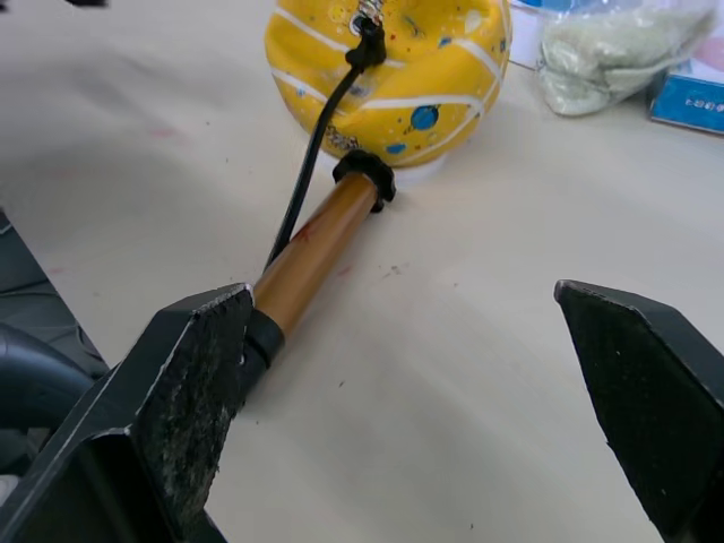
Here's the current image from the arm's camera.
Q1. I need the actual distance from the surface at <551, 76> to the surface at <311, 485>, not the on-screen one. Give it in inches. Reply in plain English.
A1. Approximately 17.8 in.

Q2. I need the actual distance from the surface at <419, 187> to the surface at <343, 123>, not the on-screen one. Give it in inches. Reply in plain English.
A2. Approximately 3.1 in.

Q3. I need the actual distance from the surface at <72, 309> to the surface at <620, 337>, not the on-screen one. Give it in inches. Reply in plain English.
A3. Approximately 10.3 in.

Q4. Is the separation between the surface at <419, 187> and the camera under 20 in? Reply YES or NO.
A4. YES.

Q5. Work out whether the surface at <72, 309> or the surface at <311, 485> is the more distant one. Reply in plain English.
A5. Farther: the surface at <72, 309>

Q6. Checking: how far is the surface at <620, 337> from my camera right now (inches)? Reply in plain English.
A6. 3.1 in.

Q7. From the camera, how far is the surface at <551, 76> (inches)? Reply in plain English.
A7. 18.0 in.

Q8. Estimate the distance between the camera and the surface at <308, 96>. Give it in inches. Reply in plain English.
A8. I'd say 12.2 in.

